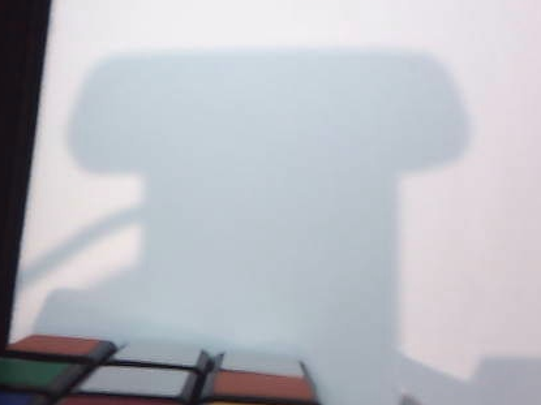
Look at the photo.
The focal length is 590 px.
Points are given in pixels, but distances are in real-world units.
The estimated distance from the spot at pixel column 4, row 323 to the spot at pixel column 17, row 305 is 0.4 cm.
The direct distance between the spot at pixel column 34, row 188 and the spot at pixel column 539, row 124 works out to 10.8 cm.
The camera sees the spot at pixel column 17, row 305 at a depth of 12.4 cm.
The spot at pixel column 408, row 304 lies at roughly 12.7 cm from the camera.
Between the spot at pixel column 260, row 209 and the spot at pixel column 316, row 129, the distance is 2.1 cm.
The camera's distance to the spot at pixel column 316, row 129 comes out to 12.8 cm.
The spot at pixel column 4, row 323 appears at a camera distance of 12.2 cm.
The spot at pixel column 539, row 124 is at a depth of 12.9 cm.
